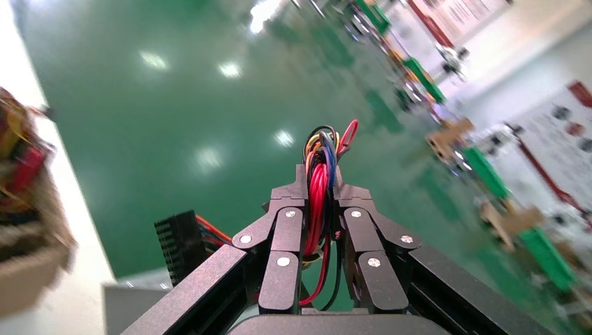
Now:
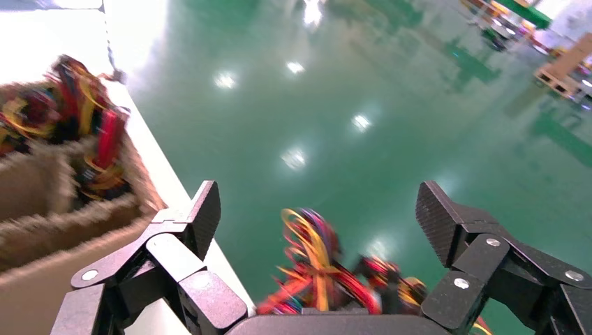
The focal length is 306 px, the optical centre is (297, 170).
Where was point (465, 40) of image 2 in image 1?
[383, 93]
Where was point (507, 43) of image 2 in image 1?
[413, 106]
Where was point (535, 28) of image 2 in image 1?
[434, 101]
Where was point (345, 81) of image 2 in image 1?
[273, 102]
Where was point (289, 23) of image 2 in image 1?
[233, 29]
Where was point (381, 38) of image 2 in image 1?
[316, 69]
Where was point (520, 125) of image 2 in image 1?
[407, 176]
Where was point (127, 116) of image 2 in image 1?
[51, 153]
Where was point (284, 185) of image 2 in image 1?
[189, 192]
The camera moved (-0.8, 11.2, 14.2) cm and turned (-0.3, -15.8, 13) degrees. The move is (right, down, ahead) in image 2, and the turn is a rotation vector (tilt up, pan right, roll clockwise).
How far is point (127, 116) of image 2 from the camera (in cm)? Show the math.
In image 1: (51, 153)
Lens distortion: small
With the camera's turn undone = (51, 153) rotated by (0.3, 15.8, -13) degrees = (168, 193)
Parallax in y = 193 - 116 = 77 px
Pixels from centre = 193 - 170 = 23 px
Depth = (focal length × move down - pixels from centre × move ahead) / parallax = (306 × 11.2 - 23 × 14.2) / 77 = (3427.2 - 326.6) / 77 = 3100.6 / 77 = 40.3 cm
